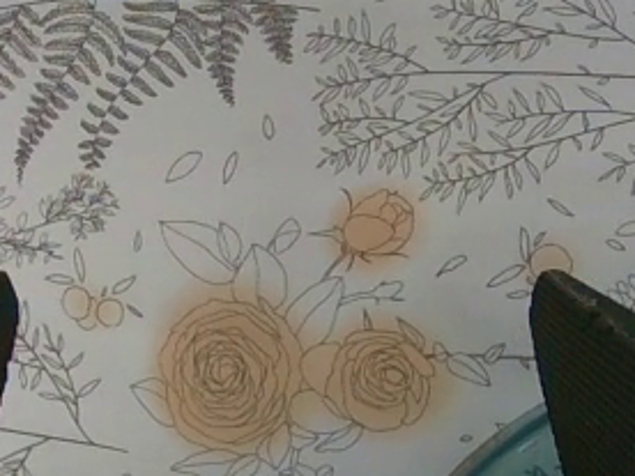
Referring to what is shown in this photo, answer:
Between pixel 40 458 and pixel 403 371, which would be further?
pixel 40 458

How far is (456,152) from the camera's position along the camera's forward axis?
0.23m

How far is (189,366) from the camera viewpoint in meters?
0.25

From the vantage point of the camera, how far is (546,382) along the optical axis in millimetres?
146

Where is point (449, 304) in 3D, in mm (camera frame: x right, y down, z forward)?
(33, 17, 234)

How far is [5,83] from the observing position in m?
0.26

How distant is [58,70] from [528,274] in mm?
142

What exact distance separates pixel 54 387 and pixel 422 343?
10.5 centimetres

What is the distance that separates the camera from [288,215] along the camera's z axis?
24.2 cm

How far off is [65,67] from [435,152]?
0.356ft

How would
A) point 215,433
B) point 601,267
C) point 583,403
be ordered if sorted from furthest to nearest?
point 215,433, point 601,267, point 583,403

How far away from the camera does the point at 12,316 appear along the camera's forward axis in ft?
0.49

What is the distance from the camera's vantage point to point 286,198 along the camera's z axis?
0.24 meters

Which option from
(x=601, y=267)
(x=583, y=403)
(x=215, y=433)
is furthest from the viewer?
(x=215, y=433)

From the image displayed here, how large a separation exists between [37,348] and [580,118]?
16.1 cm

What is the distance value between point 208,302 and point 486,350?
0.07m

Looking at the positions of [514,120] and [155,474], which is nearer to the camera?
[514,120]

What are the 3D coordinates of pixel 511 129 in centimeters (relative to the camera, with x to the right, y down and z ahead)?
(4.9, -2.8, 23.0)

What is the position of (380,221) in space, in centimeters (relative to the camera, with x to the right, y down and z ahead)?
(1.6, -0.4, 23.7)

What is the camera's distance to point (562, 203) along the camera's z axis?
0.23 meters

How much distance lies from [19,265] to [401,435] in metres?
0.12

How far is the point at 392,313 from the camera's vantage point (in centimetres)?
23.7
